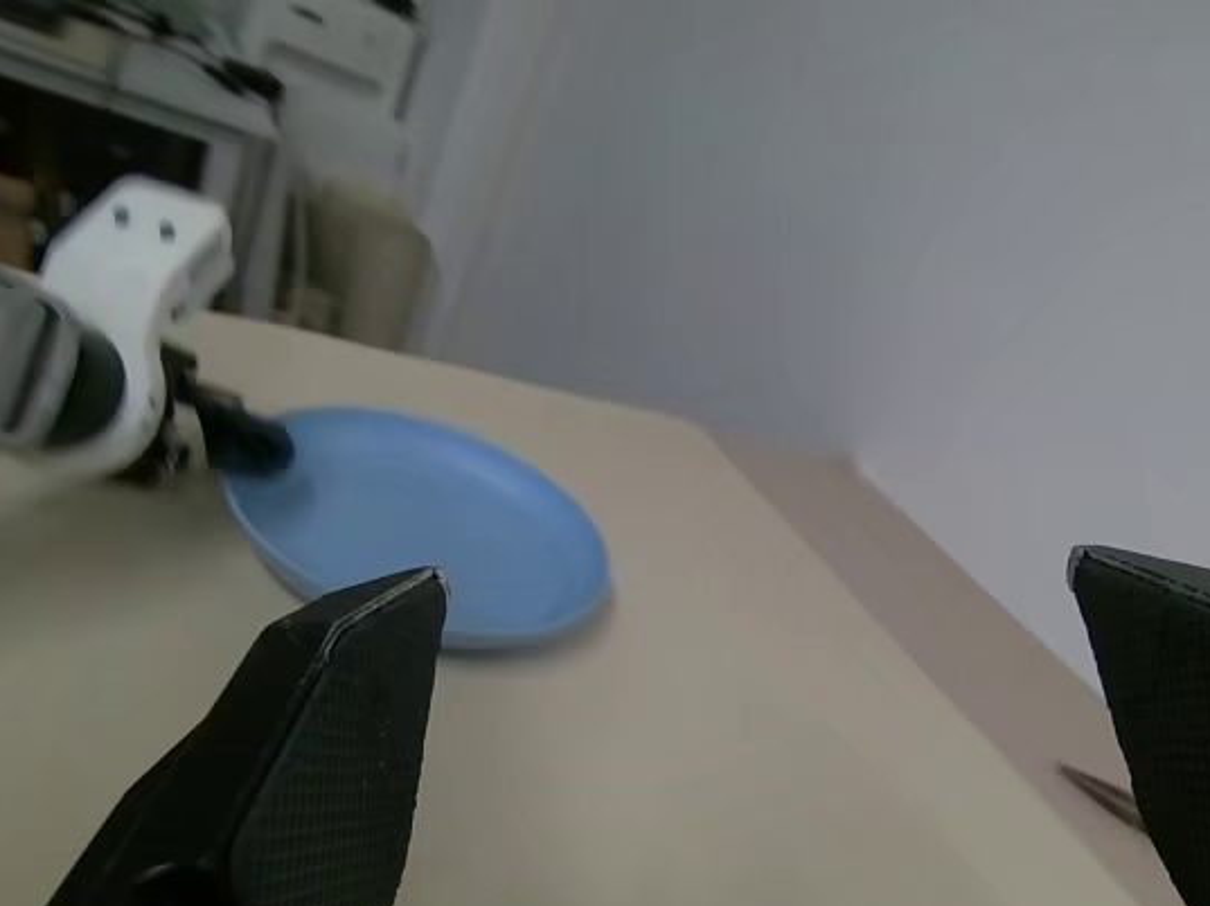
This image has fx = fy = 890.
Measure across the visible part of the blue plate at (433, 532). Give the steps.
Physical size ≈ 17.2 cm
Opposite edges: (276, 477), (608, 593)
Apparent size = √((608 - 276)² + (593 - 477)²) = 352 px
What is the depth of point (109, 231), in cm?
32.9
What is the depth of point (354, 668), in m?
0.074
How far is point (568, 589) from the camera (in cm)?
45.9
